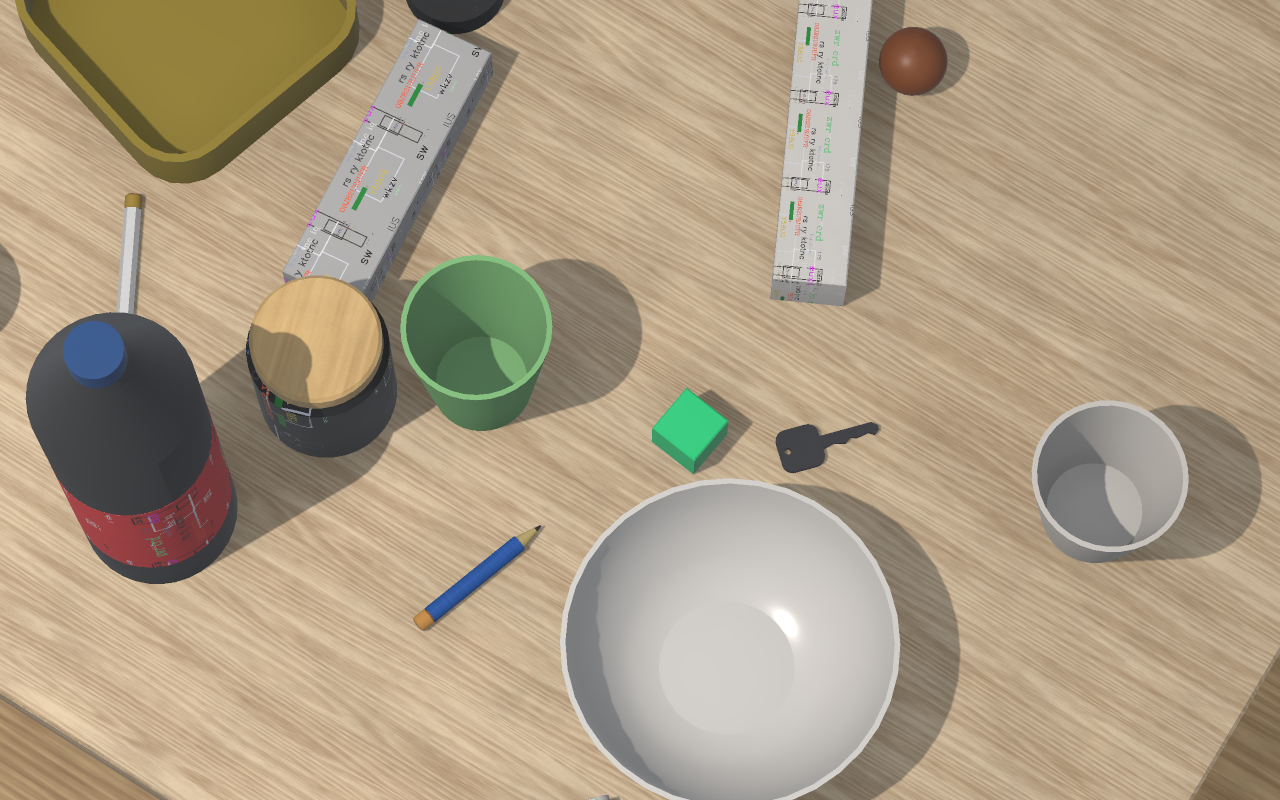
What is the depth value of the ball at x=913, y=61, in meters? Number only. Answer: 2.33
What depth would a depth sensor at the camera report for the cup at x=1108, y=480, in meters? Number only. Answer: 2.30
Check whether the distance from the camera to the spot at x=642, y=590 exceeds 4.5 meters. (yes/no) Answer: no
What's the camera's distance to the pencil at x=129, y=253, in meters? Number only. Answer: 2.32
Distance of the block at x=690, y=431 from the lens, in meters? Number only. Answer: 2.27
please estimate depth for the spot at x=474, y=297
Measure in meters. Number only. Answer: 2.27
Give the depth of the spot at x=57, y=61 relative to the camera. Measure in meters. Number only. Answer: 2.32
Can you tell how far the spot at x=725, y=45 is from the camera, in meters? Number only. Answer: 2.37
